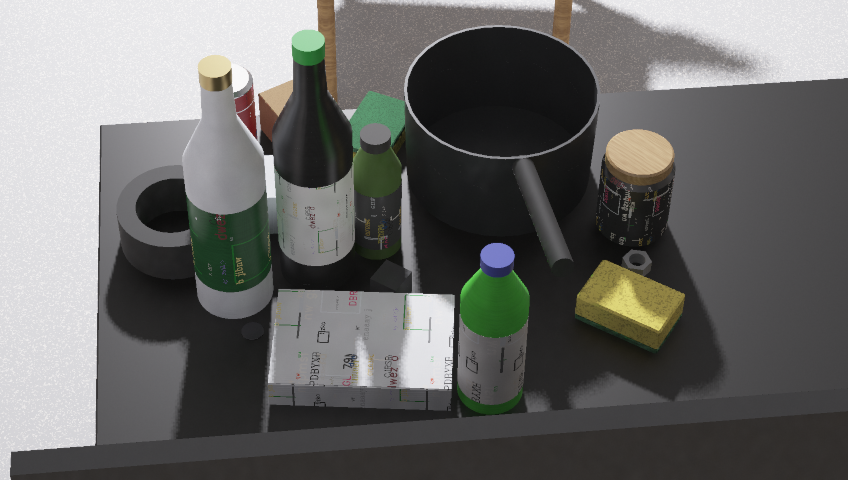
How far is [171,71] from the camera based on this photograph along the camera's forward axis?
11.068ft

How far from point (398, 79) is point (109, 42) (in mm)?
522

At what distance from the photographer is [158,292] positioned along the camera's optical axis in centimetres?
192.6

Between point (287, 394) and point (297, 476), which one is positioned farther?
point (287, 394)

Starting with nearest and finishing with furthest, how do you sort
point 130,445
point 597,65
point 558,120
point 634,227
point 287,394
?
point 130,445
point 287,394
point 634,227
point 558,120
point 597,65

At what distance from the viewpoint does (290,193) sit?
1832 mm

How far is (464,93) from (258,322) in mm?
367

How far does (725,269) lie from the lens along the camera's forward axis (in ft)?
6.412

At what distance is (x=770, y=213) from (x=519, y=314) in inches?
15.73

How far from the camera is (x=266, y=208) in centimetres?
183.4

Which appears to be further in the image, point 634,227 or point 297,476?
point 634,227

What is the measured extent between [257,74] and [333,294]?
60.59 inches

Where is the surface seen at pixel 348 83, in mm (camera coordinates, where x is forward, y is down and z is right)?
(3357, -272, -131)

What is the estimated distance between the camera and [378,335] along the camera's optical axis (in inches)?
72.81

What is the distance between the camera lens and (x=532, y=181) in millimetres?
1865

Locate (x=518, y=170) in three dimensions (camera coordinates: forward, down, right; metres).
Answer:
(1.887, -0.068, 0.092)

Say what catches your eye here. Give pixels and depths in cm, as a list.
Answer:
- jar [635,188]: 190.8 cm
- pot [502,116]: 209.7 cm

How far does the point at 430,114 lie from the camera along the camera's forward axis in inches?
81.63
